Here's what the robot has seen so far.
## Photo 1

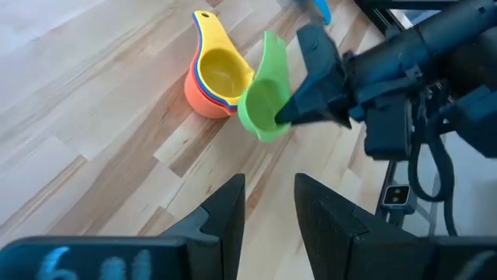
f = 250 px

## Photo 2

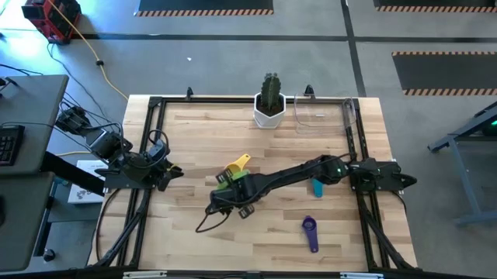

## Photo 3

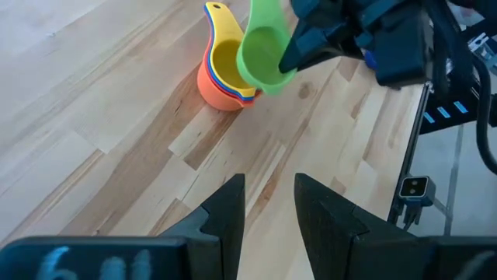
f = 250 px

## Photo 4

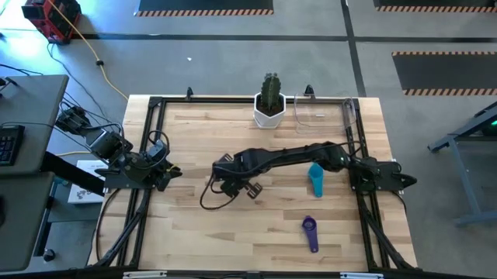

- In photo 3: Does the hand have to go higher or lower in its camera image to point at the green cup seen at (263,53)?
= up
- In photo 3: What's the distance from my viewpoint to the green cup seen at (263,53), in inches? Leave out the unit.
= 10.8
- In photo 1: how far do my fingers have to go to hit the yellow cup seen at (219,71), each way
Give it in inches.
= left by 2.1, up by 1.1, forward by 10.0
